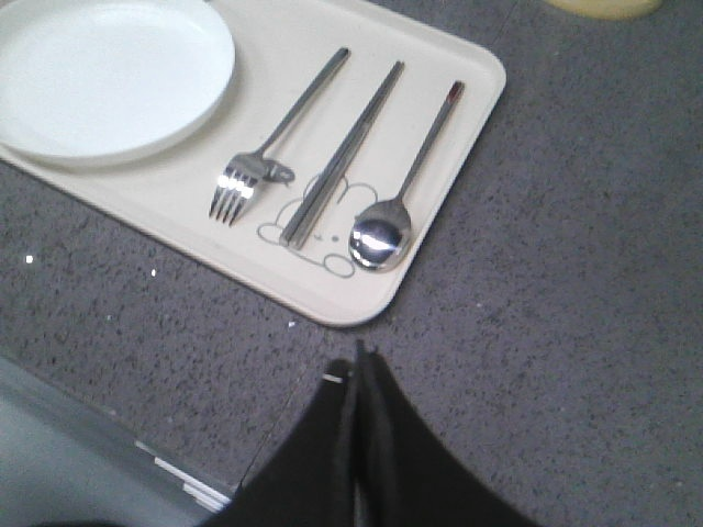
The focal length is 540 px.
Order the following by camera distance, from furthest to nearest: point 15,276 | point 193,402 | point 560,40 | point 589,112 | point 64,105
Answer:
point 560,40 → point 589,112 → point 64,105 → point 15,276 → point 193,402

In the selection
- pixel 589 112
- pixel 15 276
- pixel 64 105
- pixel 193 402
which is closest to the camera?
pixel 193 402

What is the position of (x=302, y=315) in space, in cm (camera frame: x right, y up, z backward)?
(-2.6, -3.8, -31.3)

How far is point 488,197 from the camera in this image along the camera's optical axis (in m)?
0.369

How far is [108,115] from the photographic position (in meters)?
0.378

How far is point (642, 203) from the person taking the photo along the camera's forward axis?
1.234ft

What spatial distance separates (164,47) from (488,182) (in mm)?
265

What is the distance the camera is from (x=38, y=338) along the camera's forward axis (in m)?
0.295

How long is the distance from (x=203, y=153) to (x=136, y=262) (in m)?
0.091

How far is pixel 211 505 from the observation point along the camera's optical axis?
0.858 ft

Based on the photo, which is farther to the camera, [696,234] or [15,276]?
[696,234]

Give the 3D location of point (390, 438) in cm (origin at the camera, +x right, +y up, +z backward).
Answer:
(0.6, -2.8, -8.1)

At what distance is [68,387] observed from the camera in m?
0.285

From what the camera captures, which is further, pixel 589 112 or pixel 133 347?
pixel 589 112

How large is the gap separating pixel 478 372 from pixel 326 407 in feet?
0.753

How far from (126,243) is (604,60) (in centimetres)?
40.0

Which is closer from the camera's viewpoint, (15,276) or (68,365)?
(68,365)

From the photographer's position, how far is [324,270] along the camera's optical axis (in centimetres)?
32.8

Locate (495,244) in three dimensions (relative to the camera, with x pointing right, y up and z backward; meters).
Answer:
(0.095, 0.004, -0.349)

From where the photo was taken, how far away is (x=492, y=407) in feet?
0.960

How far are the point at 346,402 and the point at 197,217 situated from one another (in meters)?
0.270

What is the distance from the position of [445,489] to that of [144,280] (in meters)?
0.282

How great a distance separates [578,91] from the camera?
0.432 metres
